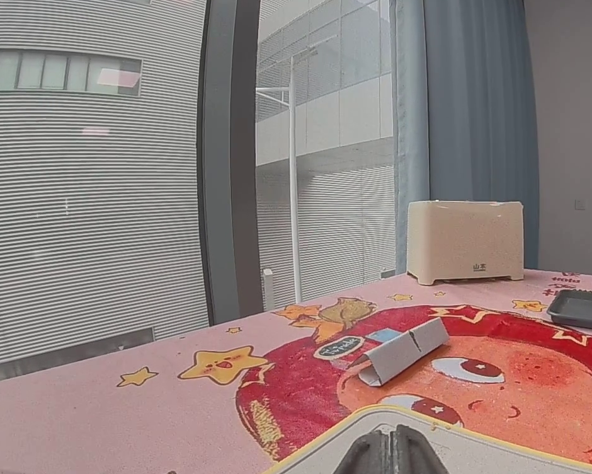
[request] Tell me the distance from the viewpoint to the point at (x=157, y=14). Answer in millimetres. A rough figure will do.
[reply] 738 millimeters.
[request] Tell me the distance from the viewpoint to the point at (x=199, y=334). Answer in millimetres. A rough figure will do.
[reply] 393 millimeters.
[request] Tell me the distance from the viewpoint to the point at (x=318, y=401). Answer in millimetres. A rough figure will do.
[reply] 228 millimeters.
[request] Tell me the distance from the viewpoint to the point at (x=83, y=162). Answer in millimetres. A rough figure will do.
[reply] 677 millimeters.
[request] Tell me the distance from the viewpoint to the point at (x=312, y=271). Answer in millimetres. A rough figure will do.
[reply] 1056 millimeters.
